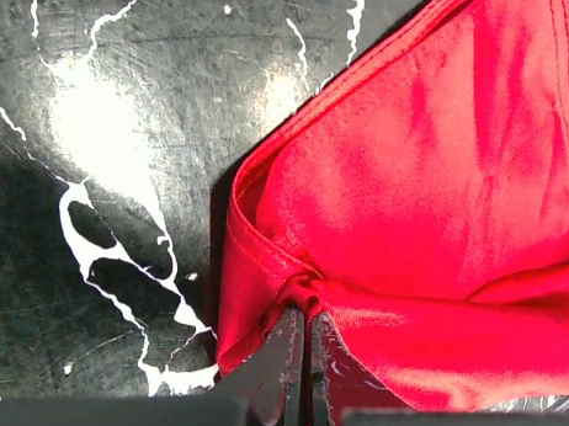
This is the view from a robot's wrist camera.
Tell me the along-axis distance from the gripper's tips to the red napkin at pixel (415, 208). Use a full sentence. The forward distance from the fingertips along the gripper's axis to the red napkin at pixel (415, 208) is 0.050 meters.
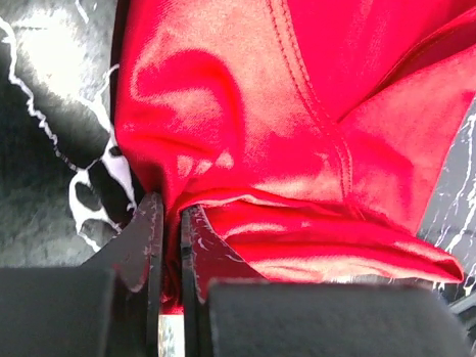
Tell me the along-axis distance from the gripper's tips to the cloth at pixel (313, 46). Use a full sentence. The forward distance from the fingertips along the gripper's axis to the cloth at pixel (313, 46) is 0.065 meters.
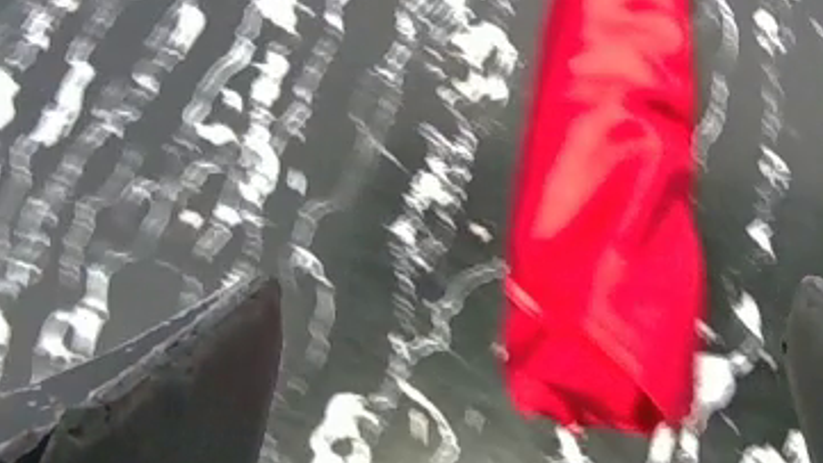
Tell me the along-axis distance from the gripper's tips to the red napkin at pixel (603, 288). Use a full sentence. The forward distance from the fingertips along the gripper's axis to the red napkin at pixel (603, 288) is 0.096 meters.
